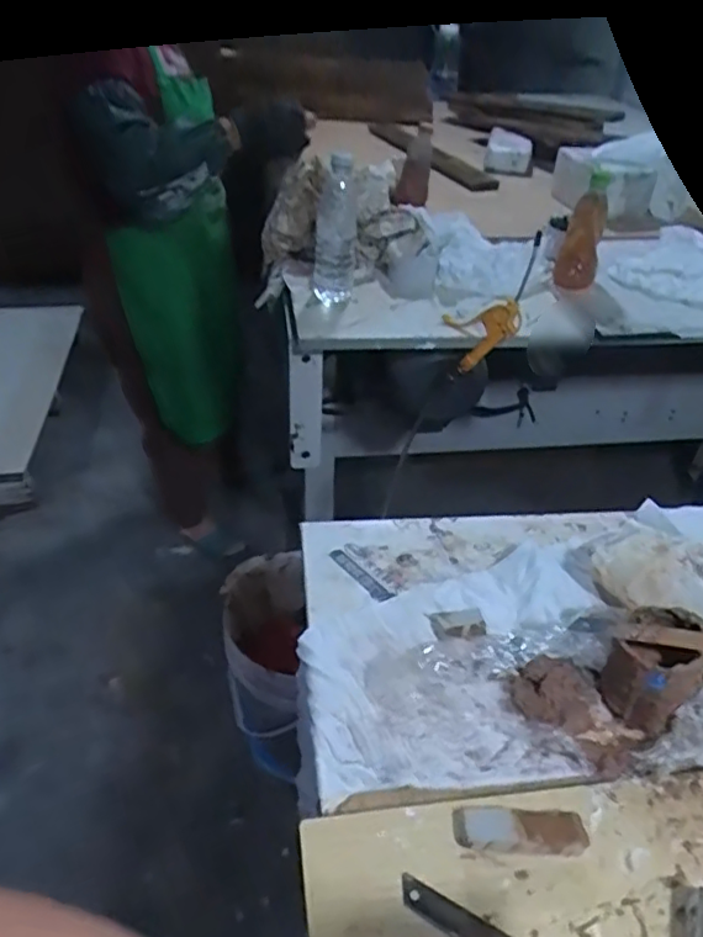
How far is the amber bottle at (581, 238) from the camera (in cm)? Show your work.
Opposite edges: (595, 169), (570, 291)
Physical size ≈ 20.0 cm
Size in pixels = √((595 − 570)² + (291 − 169)²) = 125 px
Focal length ≈ 700 px
Depth = focal length × physical size / size in pixels = 700 × 20.0 / 125 = 112.0 cm
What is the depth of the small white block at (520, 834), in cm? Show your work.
Opposite edges: (452, 828), (587, 832)
Physical size ≈ 8.8 cm
Size in pixels = √((587 − 452)² + (832 − 828)²) = 135 px
Depth = focal length × physical size / size in pixels = 700 × 8.8 / 135 = 45.6 cm
